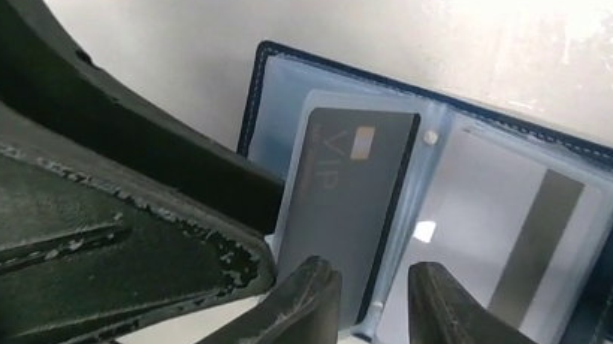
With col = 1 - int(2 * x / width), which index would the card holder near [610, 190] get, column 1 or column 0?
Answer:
Column 0
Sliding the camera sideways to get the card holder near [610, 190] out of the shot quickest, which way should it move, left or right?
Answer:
Left
